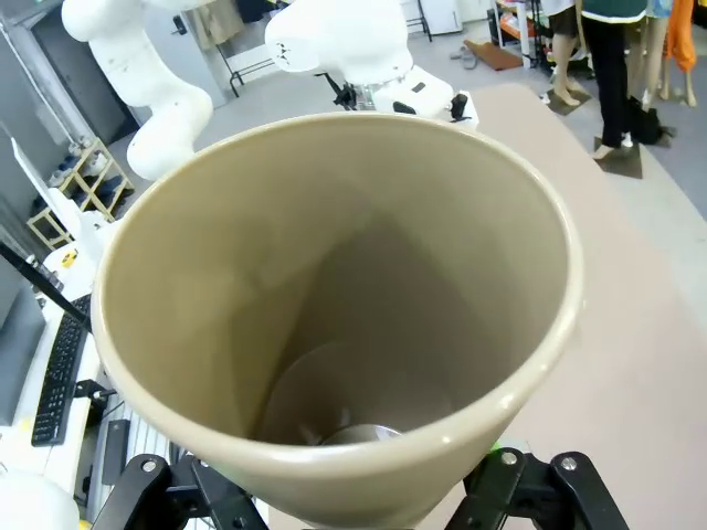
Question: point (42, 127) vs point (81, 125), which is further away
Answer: point (81, 125)

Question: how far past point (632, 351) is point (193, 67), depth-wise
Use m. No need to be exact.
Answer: 2.8 m

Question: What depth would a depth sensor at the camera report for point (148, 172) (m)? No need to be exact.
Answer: 0.7 m

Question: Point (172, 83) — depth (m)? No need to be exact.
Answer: 0.7 m

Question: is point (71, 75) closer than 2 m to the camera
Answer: no

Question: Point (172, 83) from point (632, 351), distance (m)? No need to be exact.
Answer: 0.9 m

